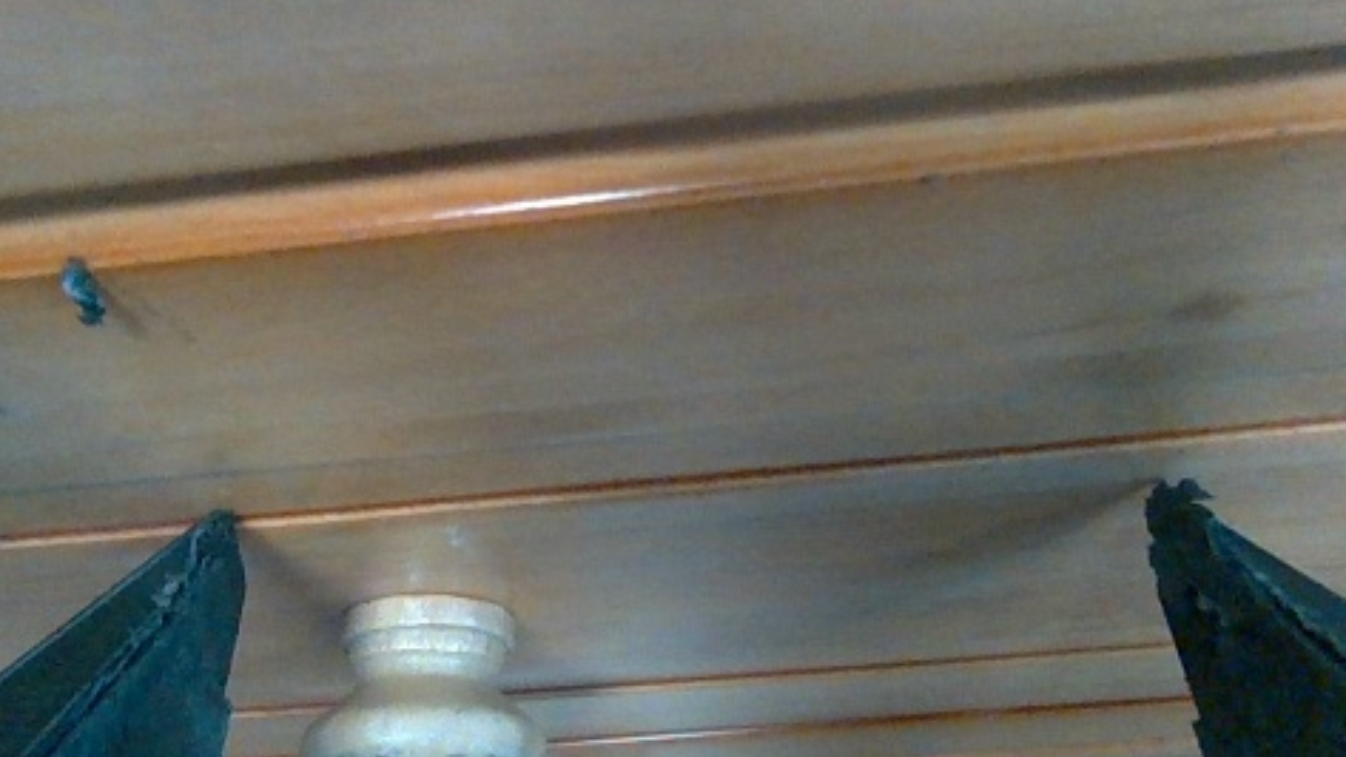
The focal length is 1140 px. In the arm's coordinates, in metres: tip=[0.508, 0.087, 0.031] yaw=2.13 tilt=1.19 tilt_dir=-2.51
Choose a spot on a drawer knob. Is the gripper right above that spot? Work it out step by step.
Drawer knob: pixel (419, 710)
Going straight down, the gripper lands at: (674, 531)
Gap right in the image ≈ -0.025 m
Gap up in the image ≈ -0.012 m
Image right, in the arm's axes = (cos(yaw), sin(yaw)) = (cos(2.13), sin(2.13)) = (-0.531, 0.848)
Image up, in the arm's axes = (-sin(yaw), cos(yaw)) = (-0.848, -0.531)
Move = gap right · image right + gap up · image up = -0.025 · (-0.531, 0.848) + (-0.012) · (-0.848, -0.531) = (0.023, -0.015) m
Goal = tip + move = (0.508, 0.087) + (0.023, -0.015) = (0.531, 0.072) m
Distance to move = √(0.023² + (-0.015)²) = 0.027 m
Lined up (within 0.02 m)? 0.027 ≥ 0.02, so no
